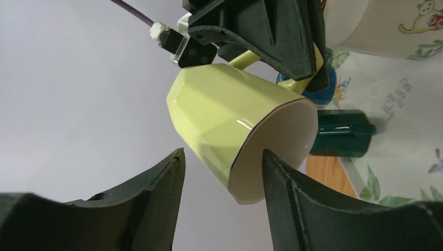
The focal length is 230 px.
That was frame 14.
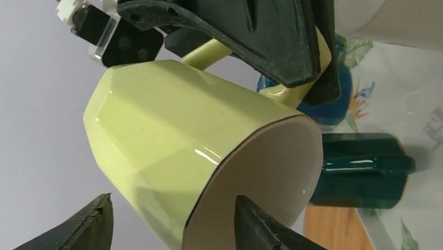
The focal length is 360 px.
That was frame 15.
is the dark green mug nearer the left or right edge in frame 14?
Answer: right
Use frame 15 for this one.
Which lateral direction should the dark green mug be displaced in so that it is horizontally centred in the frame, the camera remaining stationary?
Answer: left
